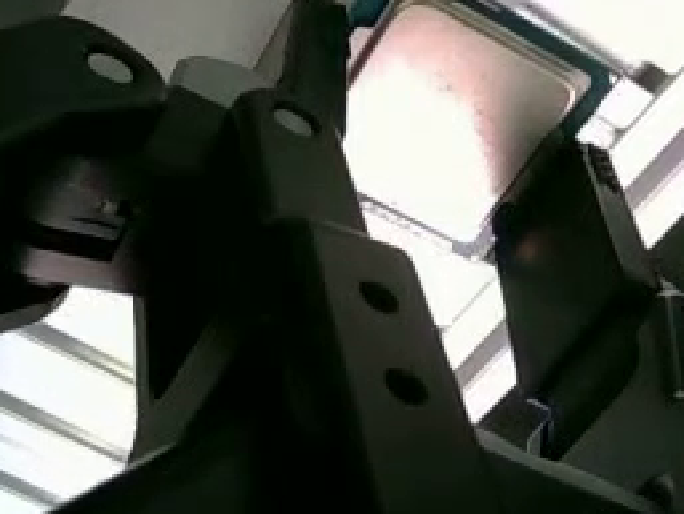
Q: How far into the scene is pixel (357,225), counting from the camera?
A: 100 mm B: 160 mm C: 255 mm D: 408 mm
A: A
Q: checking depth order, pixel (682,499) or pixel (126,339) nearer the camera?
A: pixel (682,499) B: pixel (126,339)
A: A
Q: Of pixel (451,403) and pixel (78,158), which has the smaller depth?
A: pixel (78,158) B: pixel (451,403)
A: B
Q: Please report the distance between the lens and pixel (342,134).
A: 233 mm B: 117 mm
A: B
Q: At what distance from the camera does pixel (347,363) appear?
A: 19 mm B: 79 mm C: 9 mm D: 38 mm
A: B
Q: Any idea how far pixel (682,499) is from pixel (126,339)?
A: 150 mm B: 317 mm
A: B
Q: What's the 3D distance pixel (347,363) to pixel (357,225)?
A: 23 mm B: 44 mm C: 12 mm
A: A
